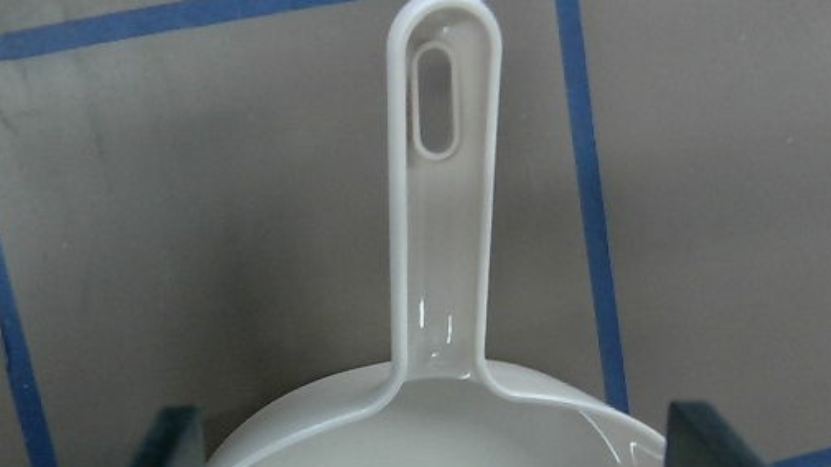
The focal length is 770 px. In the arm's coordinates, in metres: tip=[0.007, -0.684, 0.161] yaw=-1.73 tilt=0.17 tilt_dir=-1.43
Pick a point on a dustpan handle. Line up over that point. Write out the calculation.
Dustpan handle: at (442, 43)
Going straight down, the gripper lands at: (353, 259)
Offset right in the picture ≈ 0.037 m
Offset up in the picture ≈ 0.085 m
Picture right, in the arm's axes = (cos(yaw), sin(yaw)) = (cos(-1.73), sin(-1.73)) = (-0.159, -0.987)
Picture up, in the arm's axes = (-sin(yaw), cos(yaw)) = (0.987, -0.159)
Move = offset right × picture right + offset up × picture up = 0.037 × (-0.159, -0.987) + 0.085 × (0.987, -0.159) = (0.078, -0.050) m
New position = tip + move = (0.007, -0.684) + (0.078, -0.050) = (0.085, -0.734) m
Length of the move = √(0.078² + (-0.050)²) = 0.093 m
Lined up before moving (within 0.02 m)? 0.093 ≥ 0.02, so no
